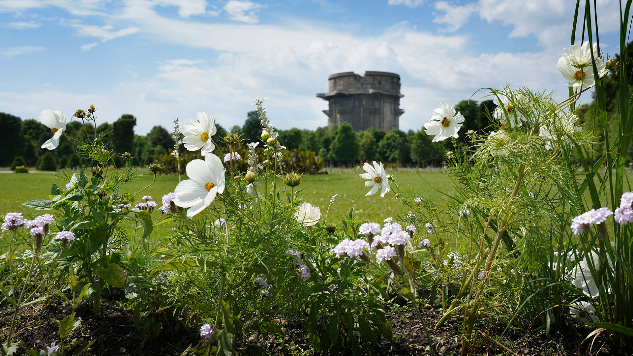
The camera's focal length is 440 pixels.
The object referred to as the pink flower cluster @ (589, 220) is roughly 0.048m long.
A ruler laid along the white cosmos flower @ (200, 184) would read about 0.077m.
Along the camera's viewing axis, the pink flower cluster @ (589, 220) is 0.505m out.
